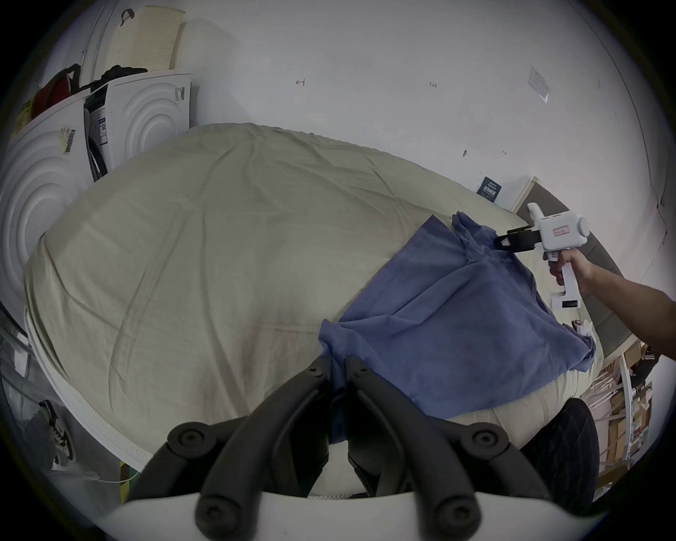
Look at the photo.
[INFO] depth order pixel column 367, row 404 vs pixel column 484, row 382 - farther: Pixel column 484, row 382.
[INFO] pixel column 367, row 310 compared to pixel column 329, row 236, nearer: Pixel column 367, row 310.
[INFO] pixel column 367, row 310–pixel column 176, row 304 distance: 20.6 cm.
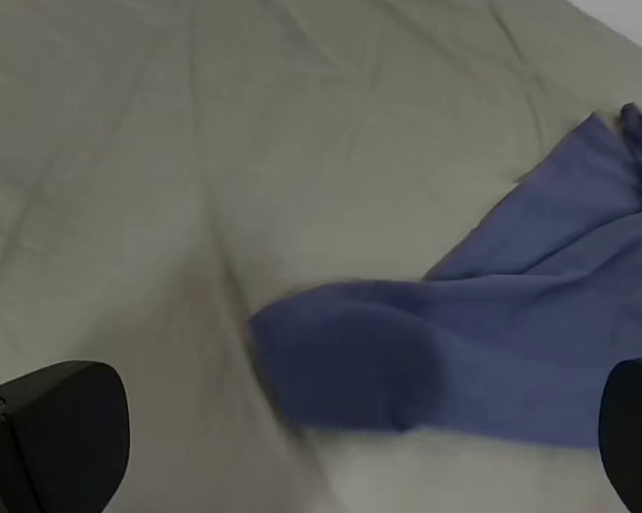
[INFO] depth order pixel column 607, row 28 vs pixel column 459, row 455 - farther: Pixel column 607, row 28.
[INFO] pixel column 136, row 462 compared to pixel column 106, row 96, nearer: Pixel column 136, row 462.
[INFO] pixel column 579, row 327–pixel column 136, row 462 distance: 27.3 cm.
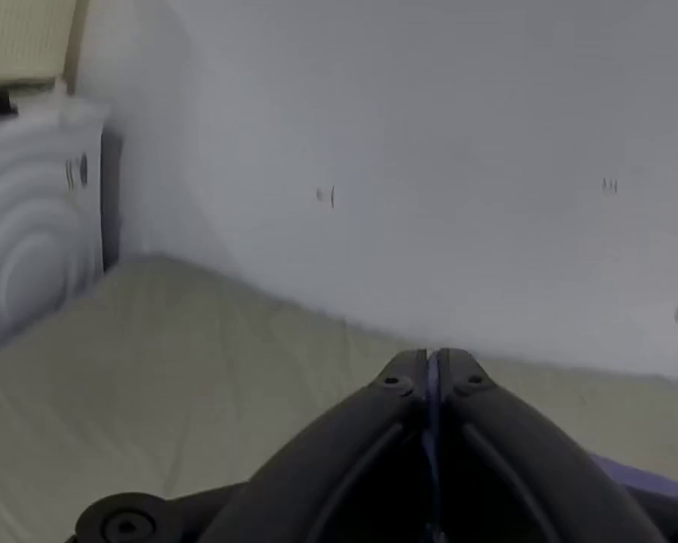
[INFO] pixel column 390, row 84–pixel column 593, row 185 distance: 52.8 cm.
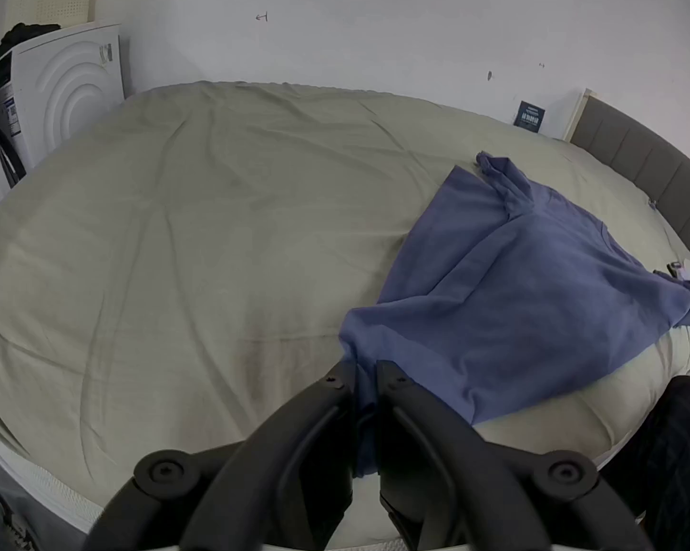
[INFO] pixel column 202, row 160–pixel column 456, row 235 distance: 37.2 cm.
